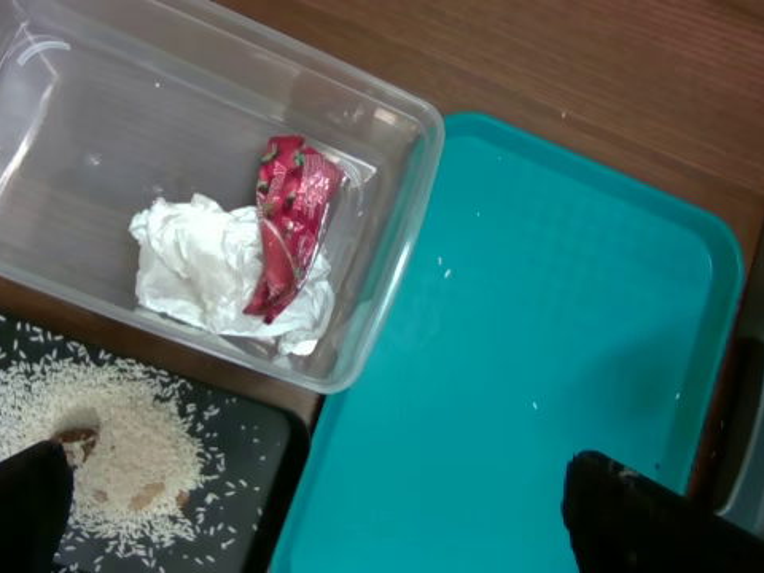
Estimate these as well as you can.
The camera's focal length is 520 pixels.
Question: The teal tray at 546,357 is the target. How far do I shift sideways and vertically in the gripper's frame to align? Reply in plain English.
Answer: In the gripper frame, pointing the fingers straight at the teal tray at 546,357 calls for a shift of 18.4 centimetres right and 16.2 centimetres down.

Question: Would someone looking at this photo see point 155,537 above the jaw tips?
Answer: No.

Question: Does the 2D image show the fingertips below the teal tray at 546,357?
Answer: Yes.

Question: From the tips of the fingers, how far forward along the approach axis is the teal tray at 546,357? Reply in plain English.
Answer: The teal tray at 546,357: 28.1 centimetres.

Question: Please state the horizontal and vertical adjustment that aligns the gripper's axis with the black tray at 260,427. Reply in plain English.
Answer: It's 4.4 centimetres left and 18.9 centimetres down in the gripper's frame.

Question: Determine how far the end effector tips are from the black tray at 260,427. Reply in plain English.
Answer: I estimate 30.0 centimetres.

